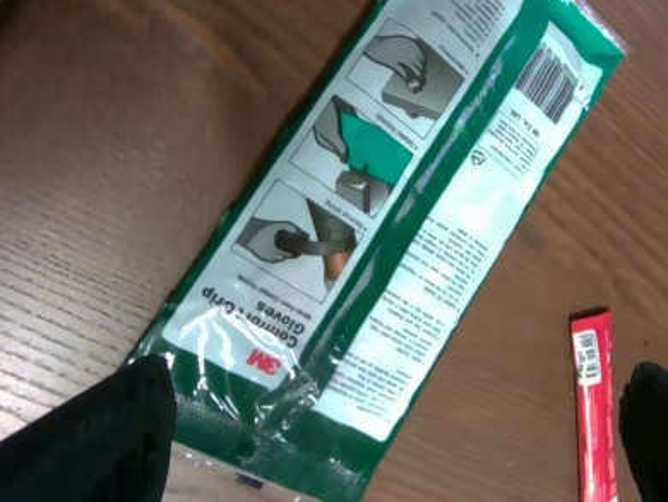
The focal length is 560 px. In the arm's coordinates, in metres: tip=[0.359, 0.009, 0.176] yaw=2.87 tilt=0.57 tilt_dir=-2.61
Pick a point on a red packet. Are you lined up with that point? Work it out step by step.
Red packet: pixel (590, 328)
Going straight down, the gripper lands at: (246, 247)
Offset right in the picture ≈ 0.206 m
Offset up in the picture ≈ -0.061 m
Picture right, in the arm's axes = (cos(yaw), sin(yaw)) = (cos(2.87), sin(2.87)) = (-0.963, 0.268)
Picture up, in the arm's axes = (-sin(yaw), cos(yaw)) = (-0.268, -0.963)
Move = offset right × picture right + offset up × picture up = 0.206 × (-0.963, 0.268) + (-0.061) × (-0.268, -0.963) = (-0.182, 0.114) m
Target = tip + move = (0.359, 0.009) + (-0.182, 0.114) = (0.177, 0.123) m
Distance to move = √((-0.182)² + 0.114²) = 0.215 m
Lined up (within 0.02 m)? 0.215 ≥ 0.02, so no
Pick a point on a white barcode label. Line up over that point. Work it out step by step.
White barcode label: pixel (590, 370)
Going straight down, the gripper lands at: (246, 247)
Offset right in the picture ≈ 0.206 m
Offset up in the picture ≈ -0.088 m
Picture right, in the arm's axes = (cos(yaw), sin(yaw)) = (cos(2.87), sin(2.87)) = (-0.963, 0.268)
Picture up, in the arm's axes = (-sin(yaw), cos(yaw)) = (-0.268, -0.963)
Move = offset right × picture right + offset up × picture up = 0.206 × (-0.963, 0.268) + (-0.088) × (-0.268, -0.963) = (-0.175, 0.140) m
Target = tip + move = (0.359, 0.009) + (-0.175, 0.140) = (0.184, 0.149) m
Distance to move = √((-0.175)² + 0.140²) = 0.224 m
Already lined up (within 0.02 m)? 0.224 ≥ 0.02, so no
